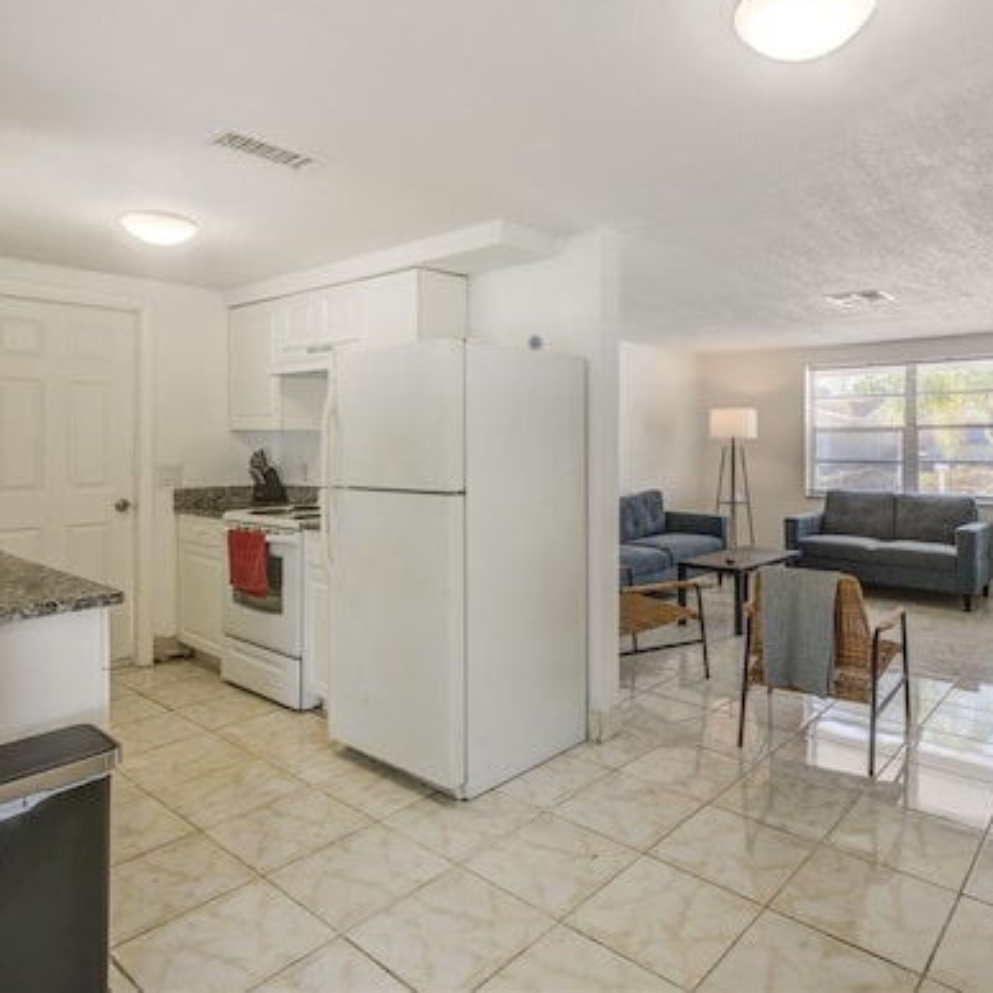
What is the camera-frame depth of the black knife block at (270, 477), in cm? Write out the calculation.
Edges: (262, 448), (272, 505)
Actual size across the line of sight ≈ 36.8 cm
Size in the image = sqrt((272 - 262)^2 + (505 - 448)^2) = 58 px
Focal length ≈ 750 px
Distance from the camera = focal length * actual size / size in the image = 750 * 36.8 / 58 = 475.9 cm
